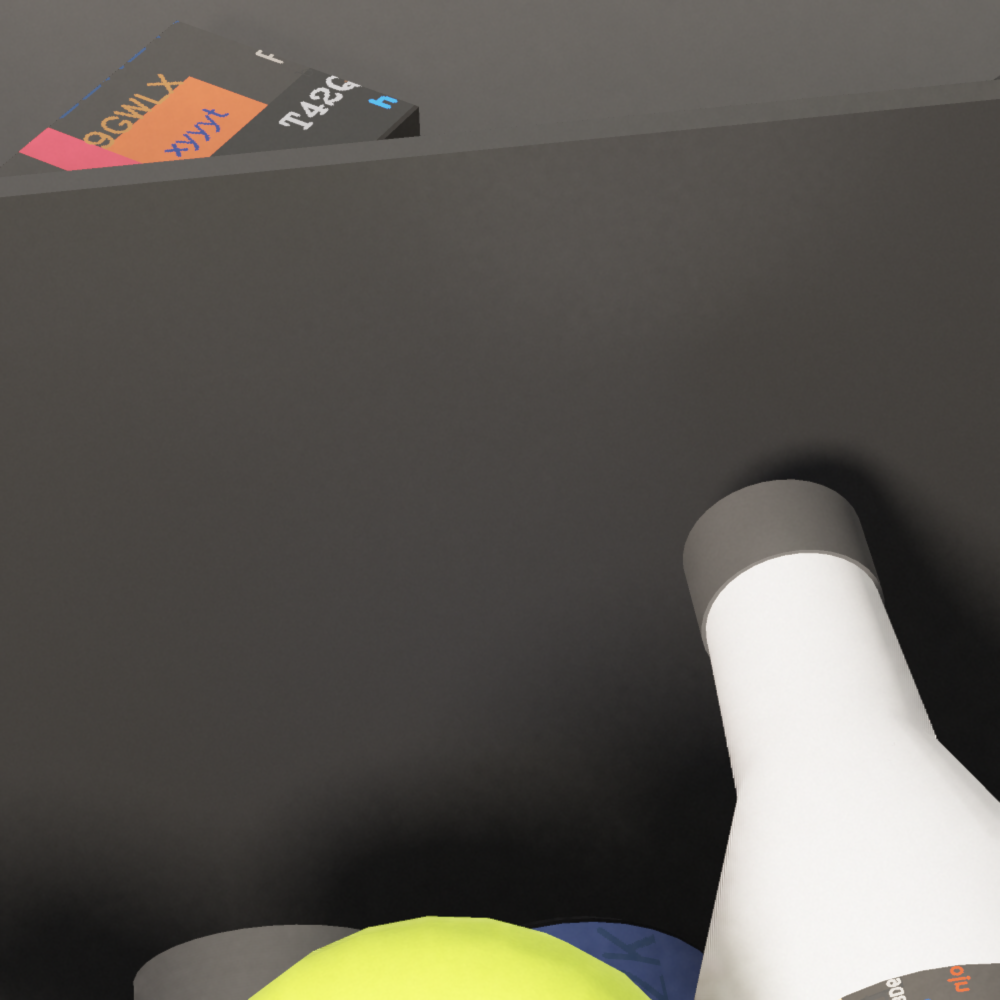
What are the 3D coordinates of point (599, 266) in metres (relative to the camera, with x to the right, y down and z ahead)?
(0.016, -0.038, 0.531)

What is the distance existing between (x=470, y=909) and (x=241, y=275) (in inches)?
6.39

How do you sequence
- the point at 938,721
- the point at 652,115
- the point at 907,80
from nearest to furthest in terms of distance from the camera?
the point at 652,115
the point at 938,721
the point at 907,80

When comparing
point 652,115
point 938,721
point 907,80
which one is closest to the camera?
point 652,115

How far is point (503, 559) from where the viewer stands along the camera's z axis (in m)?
0.57

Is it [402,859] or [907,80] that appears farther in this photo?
[907,80]

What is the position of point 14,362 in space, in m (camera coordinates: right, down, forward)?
(-0.078, -0.022, 0.528)

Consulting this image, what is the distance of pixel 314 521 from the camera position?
22.03 inches

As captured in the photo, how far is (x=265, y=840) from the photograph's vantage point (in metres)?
0.61

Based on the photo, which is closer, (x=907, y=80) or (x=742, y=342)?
(x=742, y=342)

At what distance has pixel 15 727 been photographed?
583 millimetres

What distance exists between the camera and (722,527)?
0.53 m

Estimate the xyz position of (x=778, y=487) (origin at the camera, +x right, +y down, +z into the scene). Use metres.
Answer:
(0.045, -0.002, 0.533)

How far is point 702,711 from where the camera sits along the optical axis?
0.60 m

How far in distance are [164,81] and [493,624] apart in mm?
305

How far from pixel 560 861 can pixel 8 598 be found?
0.414ft

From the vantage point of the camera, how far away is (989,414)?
56.5 cm

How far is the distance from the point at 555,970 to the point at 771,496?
0.474 feet

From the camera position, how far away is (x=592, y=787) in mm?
614

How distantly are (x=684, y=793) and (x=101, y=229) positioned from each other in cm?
17.3

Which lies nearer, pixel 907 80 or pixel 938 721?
pixel 938 721

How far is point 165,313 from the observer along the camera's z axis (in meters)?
0.53

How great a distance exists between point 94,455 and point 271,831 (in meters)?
0.10
